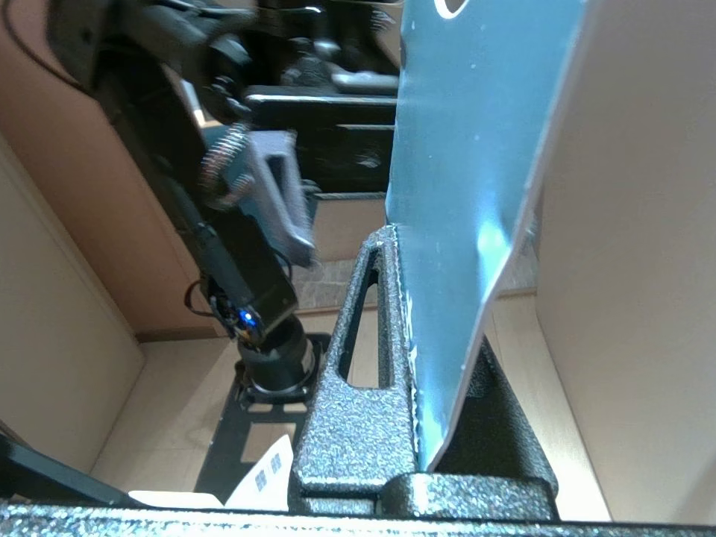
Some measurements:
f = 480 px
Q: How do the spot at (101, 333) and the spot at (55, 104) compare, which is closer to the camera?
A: spot at (55, 104)
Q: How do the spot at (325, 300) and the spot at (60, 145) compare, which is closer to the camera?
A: spot at (60, 145)
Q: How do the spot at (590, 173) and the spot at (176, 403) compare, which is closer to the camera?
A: spot at (590, 173)
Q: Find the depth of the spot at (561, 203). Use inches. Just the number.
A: 38.5
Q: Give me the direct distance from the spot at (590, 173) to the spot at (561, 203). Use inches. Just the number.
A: 7.1
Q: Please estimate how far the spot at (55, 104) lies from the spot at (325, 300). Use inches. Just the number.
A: 27.4
